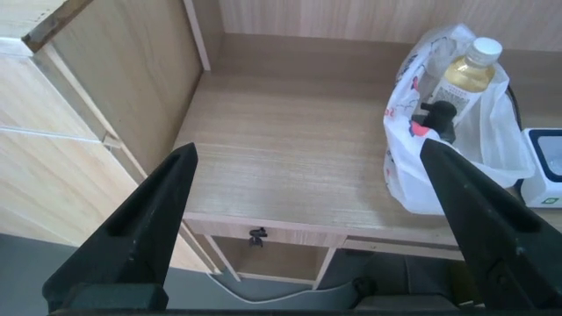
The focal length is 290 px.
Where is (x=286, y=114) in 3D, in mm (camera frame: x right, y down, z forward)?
(9, -94, 562)

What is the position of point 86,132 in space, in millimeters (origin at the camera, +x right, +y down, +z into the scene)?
(-253, -40, 371)

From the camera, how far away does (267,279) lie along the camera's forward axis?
3.537 ft

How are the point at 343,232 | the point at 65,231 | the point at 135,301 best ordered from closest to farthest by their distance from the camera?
1. the point at 135,301
2. the point at 343,232
3. the point at 65,231

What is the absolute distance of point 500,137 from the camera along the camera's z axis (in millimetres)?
459

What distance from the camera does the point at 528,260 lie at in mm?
73

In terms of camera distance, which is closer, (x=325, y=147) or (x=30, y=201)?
(x=325, y=147)

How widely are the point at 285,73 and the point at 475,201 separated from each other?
576 millimetres

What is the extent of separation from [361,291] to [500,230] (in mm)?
1088

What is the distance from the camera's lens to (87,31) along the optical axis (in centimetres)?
32.6

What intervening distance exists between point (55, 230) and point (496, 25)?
130.4 centimetres

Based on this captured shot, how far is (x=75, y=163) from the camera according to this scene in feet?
1.49

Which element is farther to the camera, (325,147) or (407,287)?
(407,287)

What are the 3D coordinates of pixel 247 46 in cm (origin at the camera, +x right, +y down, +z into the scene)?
(-8.2, -27.4, 68.0)

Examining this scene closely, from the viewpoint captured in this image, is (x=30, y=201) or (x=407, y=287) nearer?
(x=30, y=201)

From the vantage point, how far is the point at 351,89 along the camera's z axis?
603mm

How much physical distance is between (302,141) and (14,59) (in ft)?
1.28

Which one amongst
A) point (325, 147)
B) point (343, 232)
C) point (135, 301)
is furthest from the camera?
point (325, 147)

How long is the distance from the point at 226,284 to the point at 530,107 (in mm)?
1025

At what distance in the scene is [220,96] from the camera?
0.59 meters

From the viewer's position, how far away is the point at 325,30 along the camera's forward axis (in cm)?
68.2

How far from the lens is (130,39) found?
0.40 meters

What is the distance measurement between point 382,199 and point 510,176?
174mm
